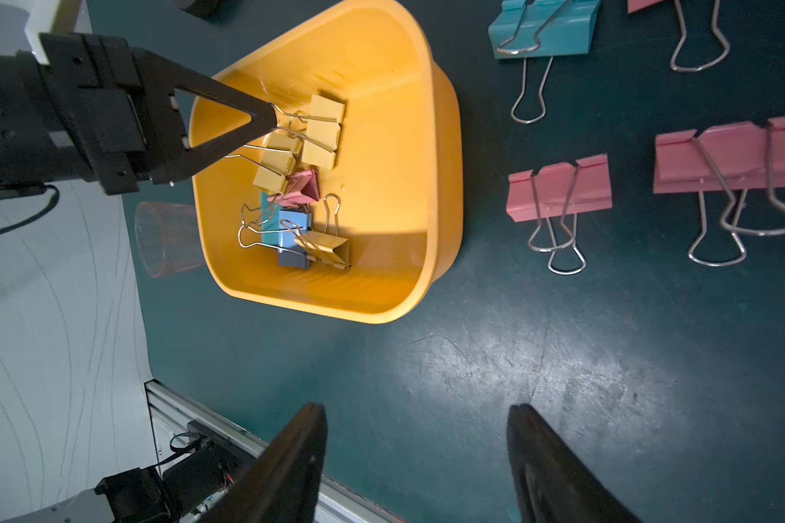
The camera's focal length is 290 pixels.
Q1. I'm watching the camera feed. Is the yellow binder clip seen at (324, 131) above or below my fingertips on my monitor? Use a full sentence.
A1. The yellow binder clip seen at (324, 131) appears above the fingertips in the photo.

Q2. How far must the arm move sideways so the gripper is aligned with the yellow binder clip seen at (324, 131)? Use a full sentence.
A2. The arm's lateral step to align the jaws with the yellow binder clip seen at (324, 131) is 74 mm to the left.

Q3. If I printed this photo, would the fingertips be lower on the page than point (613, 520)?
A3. No.

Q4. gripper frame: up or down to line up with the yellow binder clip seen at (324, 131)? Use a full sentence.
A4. In the gripper's own frame, pointing straight at the yellow binder clip seen at (324, 131) requires the gripper to move up.

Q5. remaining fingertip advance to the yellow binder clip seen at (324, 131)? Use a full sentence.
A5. The forward offset of the yellow binder clip seen at (324, 131) from the gripper's fingertips along the gripper's pointing direction is 203 mm.

